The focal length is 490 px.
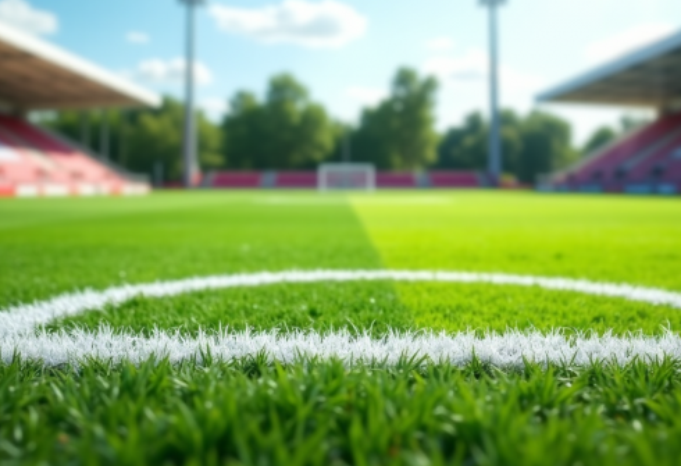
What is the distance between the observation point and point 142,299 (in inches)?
103

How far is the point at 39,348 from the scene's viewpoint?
5.53ft

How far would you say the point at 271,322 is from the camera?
2.15 meters

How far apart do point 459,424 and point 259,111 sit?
55438mm

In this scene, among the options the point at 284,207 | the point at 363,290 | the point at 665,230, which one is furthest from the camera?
the point at 284,207

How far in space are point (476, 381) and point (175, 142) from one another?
5419cm

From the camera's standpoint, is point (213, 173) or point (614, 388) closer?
point (614, 388)

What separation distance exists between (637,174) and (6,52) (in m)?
33.6

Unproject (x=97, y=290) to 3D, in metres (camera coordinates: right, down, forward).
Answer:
(-1.42, 0.32, 2.98)

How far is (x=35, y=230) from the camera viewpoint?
7.20 meters

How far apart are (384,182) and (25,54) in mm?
31625

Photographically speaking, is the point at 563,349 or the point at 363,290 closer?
the point at 563,349

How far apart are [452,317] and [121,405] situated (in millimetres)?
1440

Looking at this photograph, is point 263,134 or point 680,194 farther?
point 263,134

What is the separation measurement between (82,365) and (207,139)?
54.7 metres

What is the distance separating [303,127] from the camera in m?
53.5

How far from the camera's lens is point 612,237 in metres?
5.87

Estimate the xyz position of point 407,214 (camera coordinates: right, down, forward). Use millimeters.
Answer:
(1466, -423, 10616)

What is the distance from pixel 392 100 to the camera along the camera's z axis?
52501mm

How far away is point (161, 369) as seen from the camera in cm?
133

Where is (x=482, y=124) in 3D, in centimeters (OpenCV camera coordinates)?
(1702, -1304, 5728)

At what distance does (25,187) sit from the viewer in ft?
75.5

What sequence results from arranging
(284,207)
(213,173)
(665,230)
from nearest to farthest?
(665,230), (284,207), (213,173)
